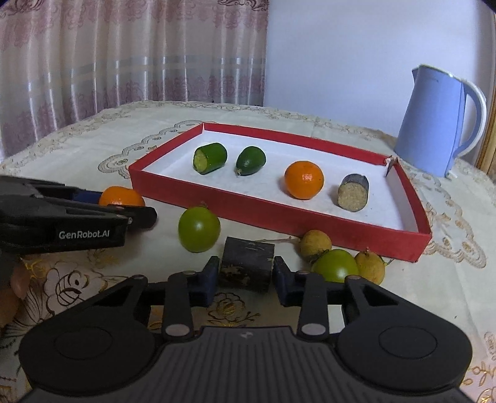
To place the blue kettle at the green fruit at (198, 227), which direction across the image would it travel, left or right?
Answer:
left
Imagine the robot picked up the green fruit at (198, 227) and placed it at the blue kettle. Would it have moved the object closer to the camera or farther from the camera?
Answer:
farther
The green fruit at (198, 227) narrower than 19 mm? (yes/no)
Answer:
no
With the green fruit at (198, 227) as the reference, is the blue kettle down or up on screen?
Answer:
up
